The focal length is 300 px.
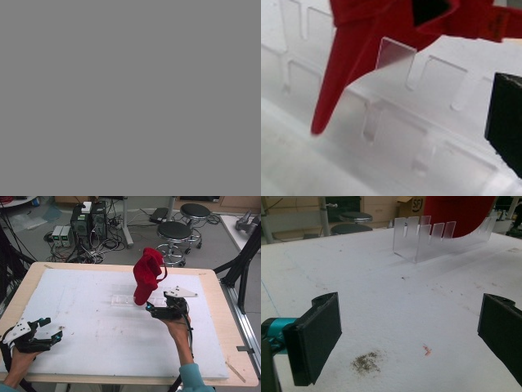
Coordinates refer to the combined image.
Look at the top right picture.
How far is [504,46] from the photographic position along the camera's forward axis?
36.4cm

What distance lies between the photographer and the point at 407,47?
23.6 centimetres

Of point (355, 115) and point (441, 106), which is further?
point (441, 106)

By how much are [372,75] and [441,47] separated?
109 mm

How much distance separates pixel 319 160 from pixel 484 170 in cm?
11.7

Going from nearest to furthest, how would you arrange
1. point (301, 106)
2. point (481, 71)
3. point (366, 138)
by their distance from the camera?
1. point (366, 138)
2. point (301, 106)
3. point (481, 71)

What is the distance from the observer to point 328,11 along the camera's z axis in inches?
14.46

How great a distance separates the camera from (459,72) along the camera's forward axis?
219 mm

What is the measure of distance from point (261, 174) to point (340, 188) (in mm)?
59

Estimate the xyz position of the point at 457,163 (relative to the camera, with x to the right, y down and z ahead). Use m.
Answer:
(0.036, 0.036, 0.179)

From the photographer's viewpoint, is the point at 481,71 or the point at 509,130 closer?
the point at 509,130

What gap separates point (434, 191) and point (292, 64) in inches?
5.02

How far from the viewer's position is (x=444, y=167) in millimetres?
187

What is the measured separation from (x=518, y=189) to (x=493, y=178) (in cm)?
1.2

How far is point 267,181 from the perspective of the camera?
0.21 meters

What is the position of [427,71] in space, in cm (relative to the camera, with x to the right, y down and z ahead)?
(2.6, -2.1, 23.4)

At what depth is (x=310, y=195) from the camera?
0.21m

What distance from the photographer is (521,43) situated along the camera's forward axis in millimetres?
375

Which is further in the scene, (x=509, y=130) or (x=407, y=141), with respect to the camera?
(x=407, y=141)

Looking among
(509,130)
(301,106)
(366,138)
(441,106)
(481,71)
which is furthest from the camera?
(481,71)

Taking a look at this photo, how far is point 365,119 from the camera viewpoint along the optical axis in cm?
20.0

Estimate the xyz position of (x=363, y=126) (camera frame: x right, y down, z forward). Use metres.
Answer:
(-0.019, 0.019, 0.205)
